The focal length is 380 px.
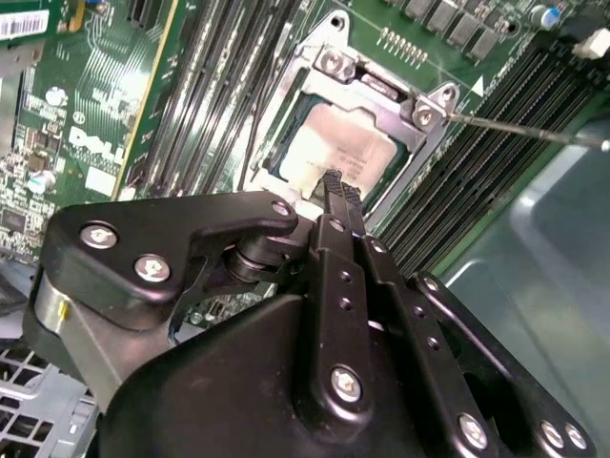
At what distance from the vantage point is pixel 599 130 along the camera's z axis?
163 millimetres

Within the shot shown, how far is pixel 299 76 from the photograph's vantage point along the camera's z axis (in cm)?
15.7

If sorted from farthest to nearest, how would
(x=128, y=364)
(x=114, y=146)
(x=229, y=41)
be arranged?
1. (x=114, y=146)
2. (x=229, y=41)
3. (x=128, y=364)

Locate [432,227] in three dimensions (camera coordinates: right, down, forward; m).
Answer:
(0.067, 0.000, 0.197)

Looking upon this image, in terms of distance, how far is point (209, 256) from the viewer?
0.096 m

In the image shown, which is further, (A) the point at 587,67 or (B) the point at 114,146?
(B) the point at 114,146

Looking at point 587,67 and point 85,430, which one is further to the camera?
point 85,430

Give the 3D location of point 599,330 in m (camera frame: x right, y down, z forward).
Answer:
(0.103, 0.036, 0.131)

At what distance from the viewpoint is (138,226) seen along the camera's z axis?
0.078m

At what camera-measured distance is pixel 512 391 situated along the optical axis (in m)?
0.087

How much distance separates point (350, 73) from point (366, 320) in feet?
0.365

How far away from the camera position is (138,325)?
0.227 ft

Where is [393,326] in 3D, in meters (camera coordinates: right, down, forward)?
(0.021, 0.024, 0.090)

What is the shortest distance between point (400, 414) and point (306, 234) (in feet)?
0.200

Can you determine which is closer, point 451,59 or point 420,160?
point 451,59

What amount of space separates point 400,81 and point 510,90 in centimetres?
4.7

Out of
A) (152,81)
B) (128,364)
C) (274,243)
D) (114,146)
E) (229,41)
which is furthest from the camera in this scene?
(114,146)

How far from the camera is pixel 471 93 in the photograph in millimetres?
162

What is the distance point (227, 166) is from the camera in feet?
0.587

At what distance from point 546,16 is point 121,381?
0.576 feet

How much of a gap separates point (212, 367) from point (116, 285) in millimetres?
22

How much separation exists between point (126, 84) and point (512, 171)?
18.0cm

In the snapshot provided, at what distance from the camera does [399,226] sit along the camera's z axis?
19.6 cm
